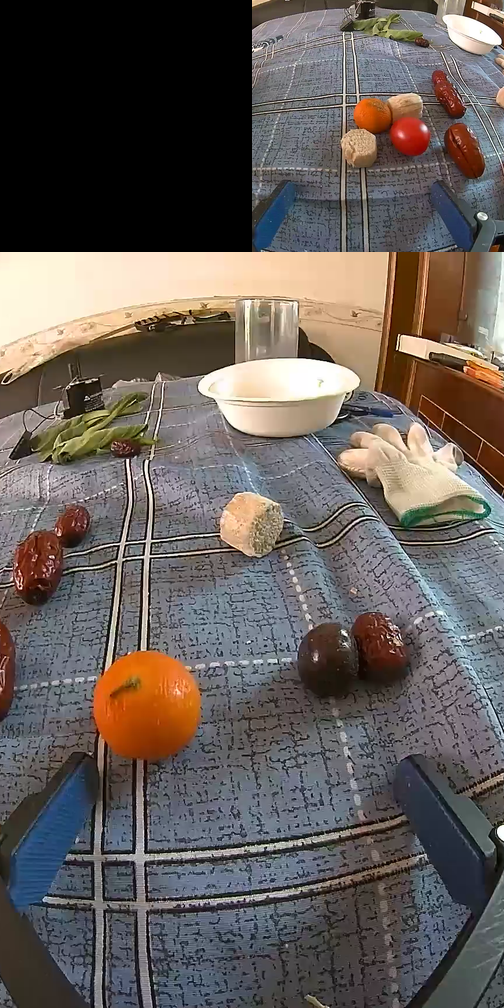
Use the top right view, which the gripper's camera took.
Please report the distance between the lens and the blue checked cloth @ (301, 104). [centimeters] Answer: about 16.3 centimeters
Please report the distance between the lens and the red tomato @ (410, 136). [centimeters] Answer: about 11.2 centimeters
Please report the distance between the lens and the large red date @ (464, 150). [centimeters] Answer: about 10.5 centimeters
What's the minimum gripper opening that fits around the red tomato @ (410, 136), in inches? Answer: about 1.2 inches
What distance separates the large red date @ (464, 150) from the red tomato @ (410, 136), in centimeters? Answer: about 4.5 centimeters
